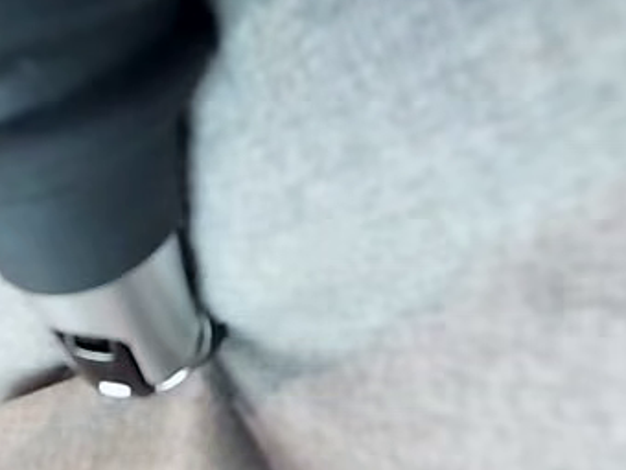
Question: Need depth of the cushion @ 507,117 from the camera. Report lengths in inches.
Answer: 2.4 inches

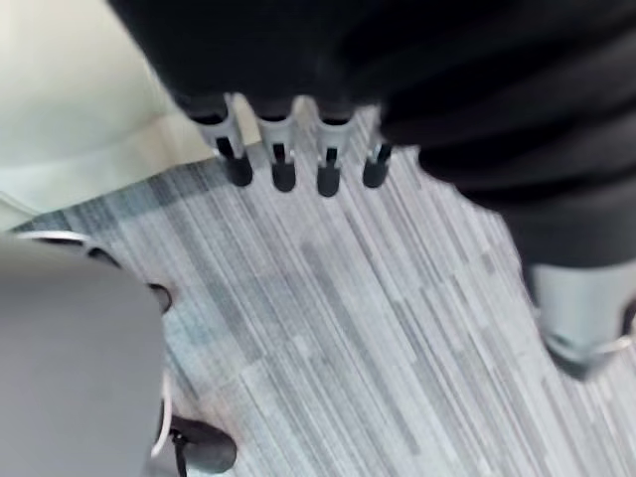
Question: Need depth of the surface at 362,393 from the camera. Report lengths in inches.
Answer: 26.4 inches

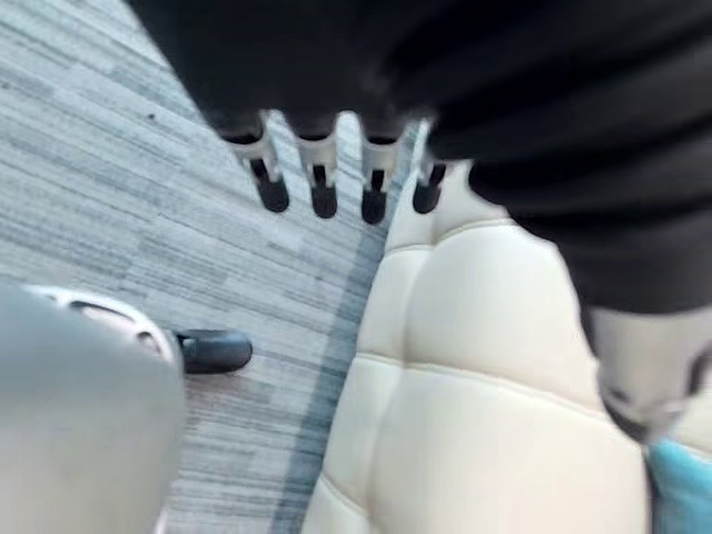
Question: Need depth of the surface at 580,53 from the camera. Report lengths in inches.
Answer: 2.7 inches

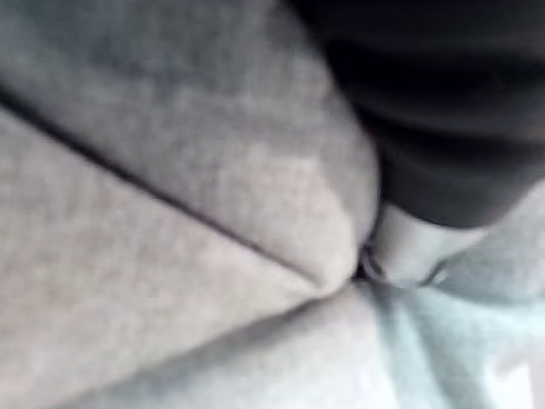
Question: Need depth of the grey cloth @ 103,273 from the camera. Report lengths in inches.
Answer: 2.2 inches

